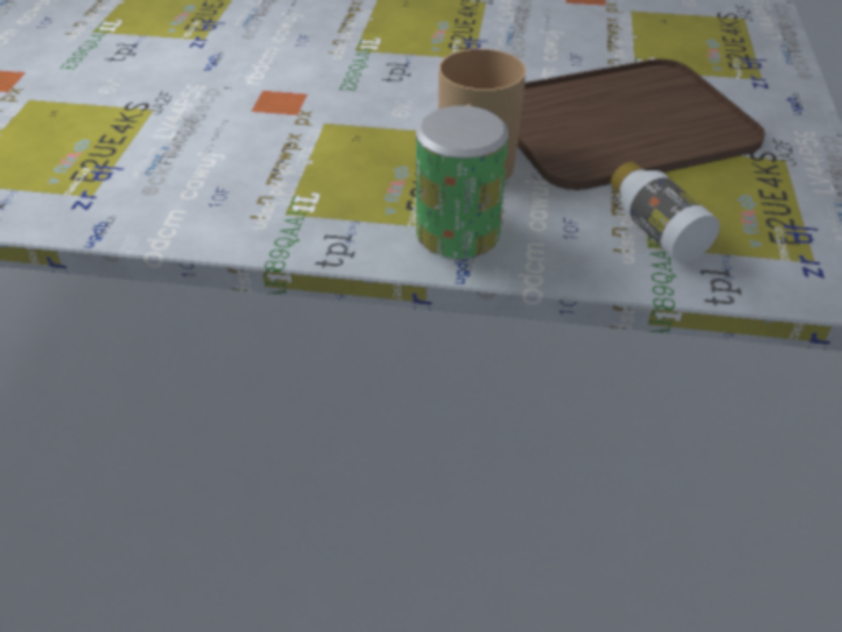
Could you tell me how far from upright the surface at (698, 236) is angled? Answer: about 0°
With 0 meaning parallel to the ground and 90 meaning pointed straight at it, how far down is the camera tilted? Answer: about 43°
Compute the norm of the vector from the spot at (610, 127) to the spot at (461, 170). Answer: about 28.6cm
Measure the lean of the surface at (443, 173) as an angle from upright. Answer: about 0°
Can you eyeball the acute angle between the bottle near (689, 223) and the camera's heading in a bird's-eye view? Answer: about 26°
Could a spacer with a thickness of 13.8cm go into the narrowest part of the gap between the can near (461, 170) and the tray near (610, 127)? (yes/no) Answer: no
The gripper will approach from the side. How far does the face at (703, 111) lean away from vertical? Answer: about 90°
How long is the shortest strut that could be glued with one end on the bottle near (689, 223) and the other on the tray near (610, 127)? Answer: about 2.2cm
